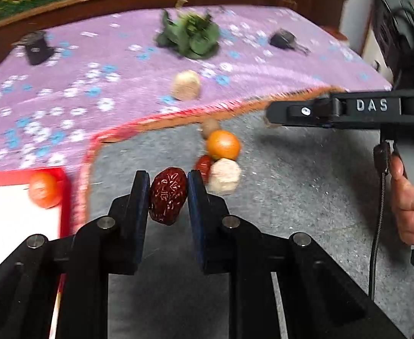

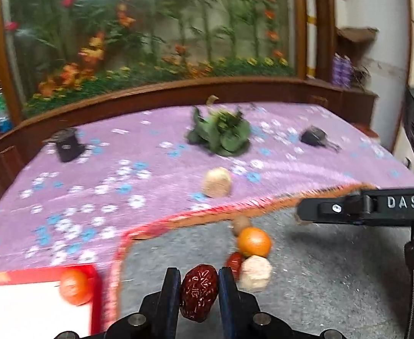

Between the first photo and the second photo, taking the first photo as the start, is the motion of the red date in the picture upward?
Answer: no
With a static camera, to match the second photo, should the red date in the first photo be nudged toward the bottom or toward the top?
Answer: toward the bottom
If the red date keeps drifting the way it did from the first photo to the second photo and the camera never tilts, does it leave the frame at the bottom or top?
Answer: bottom
